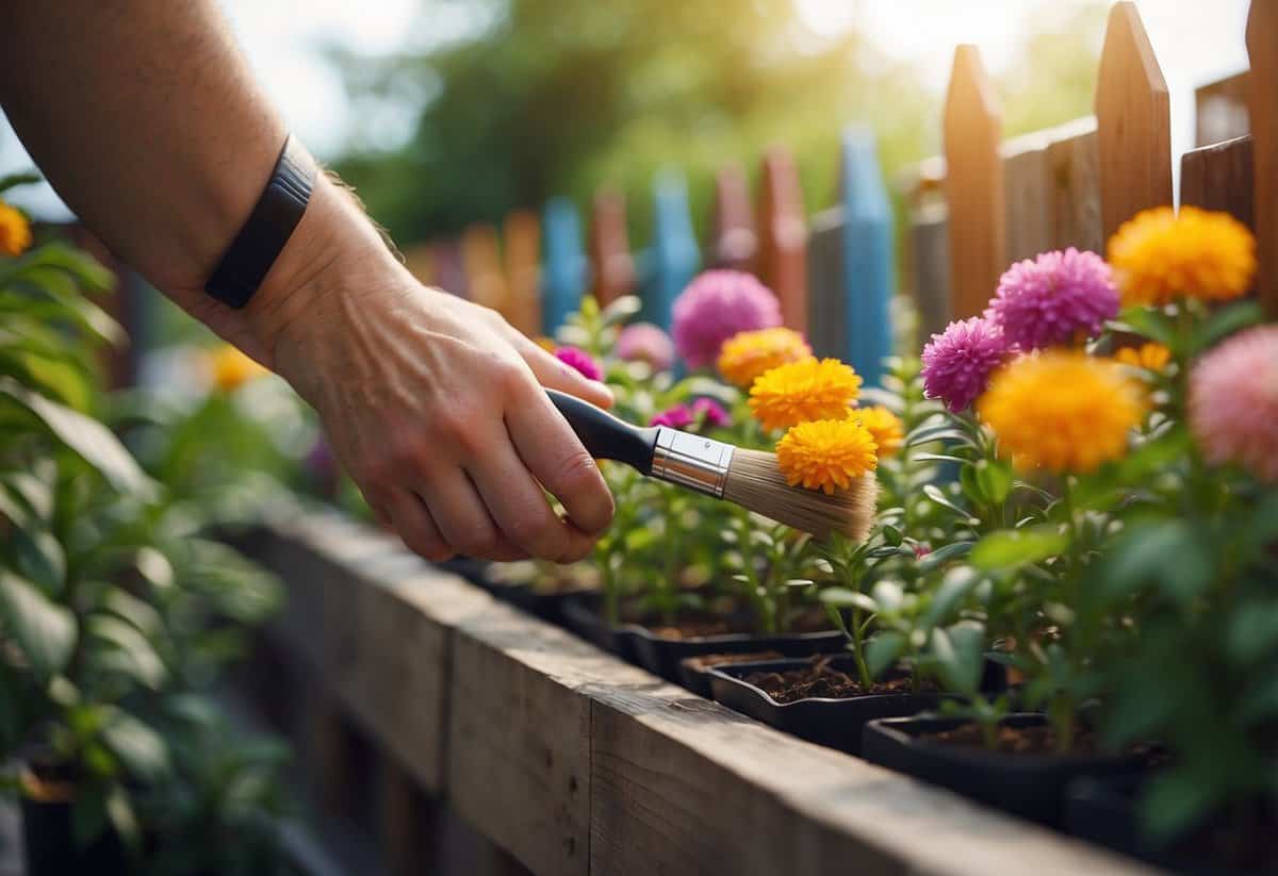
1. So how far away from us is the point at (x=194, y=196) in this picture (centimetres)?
Maybe 72 centimetres.
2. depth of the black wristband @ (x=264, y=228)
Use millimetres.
729 millimetres.
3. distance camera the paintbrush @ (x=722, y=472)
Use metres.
Somewhere near 0.71 metres.
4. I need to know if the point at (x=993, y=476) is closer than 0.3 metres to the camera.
No
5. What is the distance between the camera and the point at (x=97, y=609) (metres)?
1.02 metres from the camera.
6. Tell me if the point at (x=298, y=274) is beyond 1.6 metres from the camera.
No
